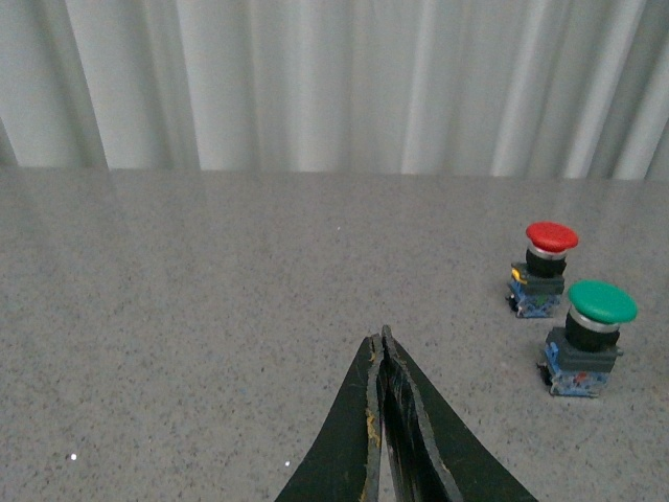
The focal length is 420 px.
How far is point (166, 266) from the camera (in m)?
0.419
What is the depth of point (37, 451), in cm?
24.3
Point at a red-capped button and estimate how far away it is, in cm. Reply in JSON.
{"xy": [554, 237], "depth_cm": 32.1}
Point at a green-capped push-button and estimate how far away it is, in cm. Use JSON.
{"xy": [602, 302], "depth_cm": 24.8}
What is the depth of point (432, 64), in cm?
56.9
